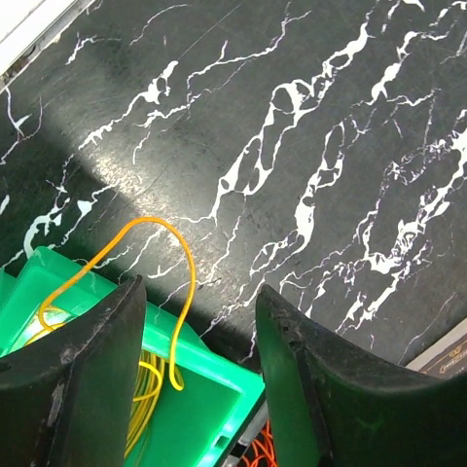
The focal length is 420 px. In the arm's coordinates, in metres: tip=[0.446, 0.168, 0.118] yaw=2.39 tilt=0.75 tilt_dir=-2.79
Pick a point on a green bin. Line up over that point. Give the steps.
Green bin: pixel (217, 384)
Where the gripper would land: (132, 232)
Offset right in the image ≈ 0.024 m
Offset up in the image ≈ -0.064 m
Image right, in the arm's axes = (cos(yaw), sin(yaw)) = (cos(2.39), sin(2.39)) = (-0.731, 0.683)
Image up, in the arm's axes = (-sin(yaw), cos(yaw)) = (-0.683, -0.731)
Move = offset right · image right + offset up · image up = 0.024 · (-0.731, 0.683) + (-0.064) · (-0.683, -0.731) = (0.026, 0.063) m
New position = tip + move = (0.446, 0.168) + (0.026, 0.063) = (0.472, 0.231) m
Length of the move = √(0.026² + 0.063²) = 0.068 m
Lined up already (within 0.02 m)? 0.068 ≥ 0.02, so no
